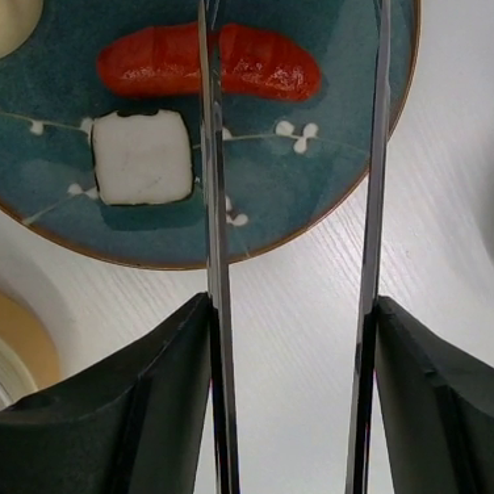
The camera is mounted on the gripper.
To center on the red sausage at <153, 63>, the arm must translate left.
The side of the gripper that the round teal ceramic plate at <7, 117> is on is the left.
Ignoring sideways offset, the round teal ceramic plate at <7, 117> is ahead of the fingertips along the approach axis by 10 cm.
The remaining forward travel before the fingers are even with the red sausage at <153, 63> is 11 cm.
